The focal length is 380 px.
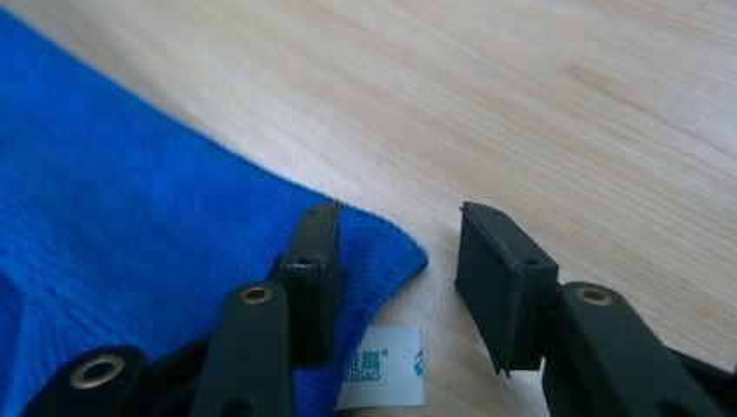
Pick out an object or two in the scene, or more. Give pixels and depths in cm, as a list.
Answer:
- white tag [379, 367]: 10.3 cm

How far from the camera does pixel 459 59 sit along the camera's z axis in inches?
5.64

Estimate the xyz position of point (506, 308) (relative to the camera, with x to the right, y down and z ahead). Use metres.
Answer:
(0.026, 0.019, 0.071)

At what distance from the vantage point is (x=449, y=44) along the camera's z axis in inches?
5.77

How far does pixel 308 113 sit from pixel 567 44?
0.102 meters

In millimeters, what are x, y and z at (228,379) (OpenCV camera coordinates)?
(-18, 22, 48)

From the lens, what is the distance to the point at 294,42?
0.151m

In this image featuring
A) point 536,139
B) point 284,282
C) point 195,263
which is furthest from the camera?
point 536,139

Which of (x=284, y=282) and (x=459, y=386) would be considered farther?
(x=459, y=386)

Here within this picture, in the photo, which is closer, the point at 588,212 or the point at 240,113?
the point at 588,212

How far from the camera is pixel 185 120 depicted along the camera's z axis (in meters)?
0.140

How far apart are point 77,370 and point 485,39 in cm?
15.6

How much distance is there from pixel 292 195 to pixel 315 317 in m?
0.043

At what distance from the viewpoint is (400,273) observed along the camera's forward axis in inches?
3.99

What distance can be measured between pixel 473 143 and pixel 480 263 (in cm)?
5.9

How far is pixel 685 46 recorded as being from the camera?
140mm

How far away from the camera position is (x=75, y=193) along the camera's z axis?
0.347 feet

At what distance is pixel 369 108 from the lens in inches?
5.39
